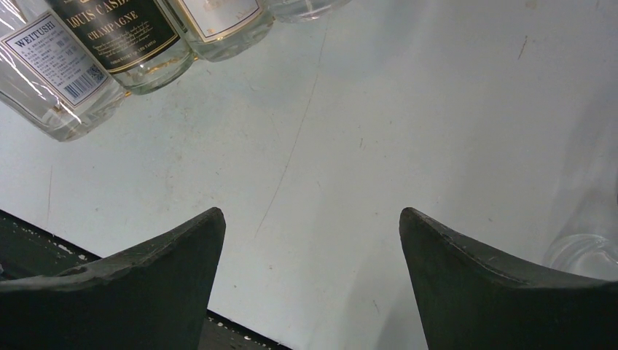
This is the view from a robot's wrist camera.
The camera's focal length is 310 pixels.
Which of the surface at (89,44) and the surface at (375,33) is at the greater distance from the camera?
Farther: the surface at (375,33)
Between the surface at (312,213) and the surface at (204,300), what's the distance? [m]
Best guess: 0.217 m.
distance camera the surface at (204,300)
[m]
I'd estimate 0.123 m.
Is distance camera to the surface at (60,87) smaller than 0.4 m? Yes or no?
yes
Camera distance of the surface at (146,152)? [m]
I'd estimate 0.356 m.
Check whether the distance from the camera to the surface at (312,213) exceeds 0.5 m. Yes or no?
no
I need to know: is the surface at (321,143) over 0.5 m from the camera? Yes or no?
no
